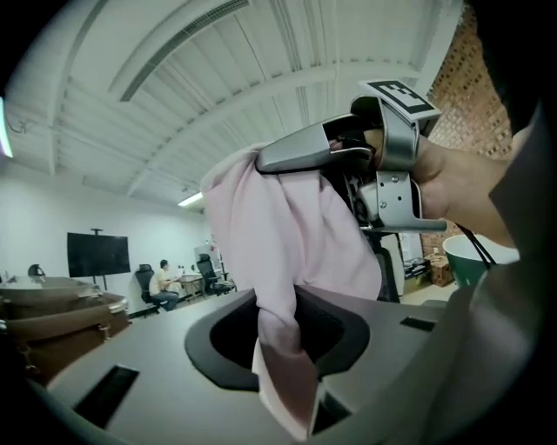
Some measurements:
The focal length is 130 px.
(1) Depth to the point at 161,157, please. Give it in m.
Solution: 1.584 meters.
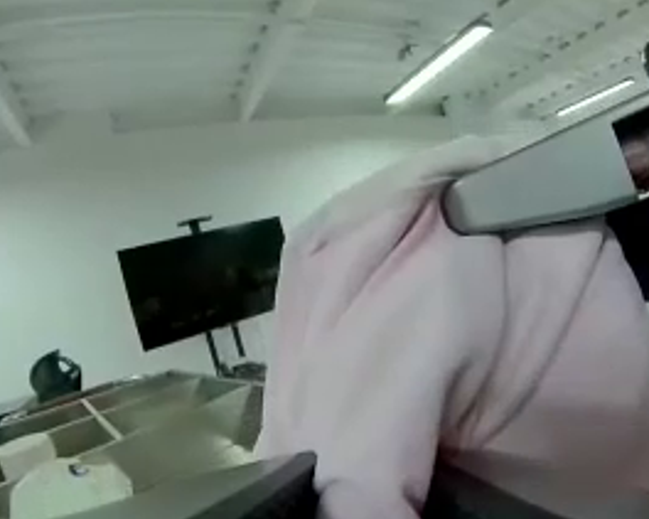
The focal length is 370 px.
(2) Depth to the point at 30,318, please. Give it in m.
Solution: 2.460 meters.
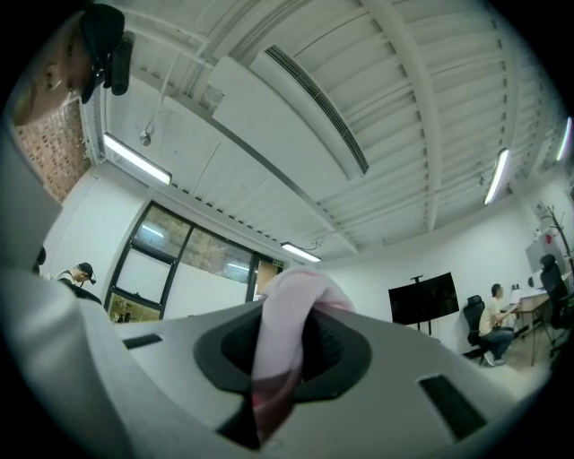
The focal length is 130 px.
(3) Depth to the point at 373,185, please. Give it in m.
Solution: 1.740 meters.
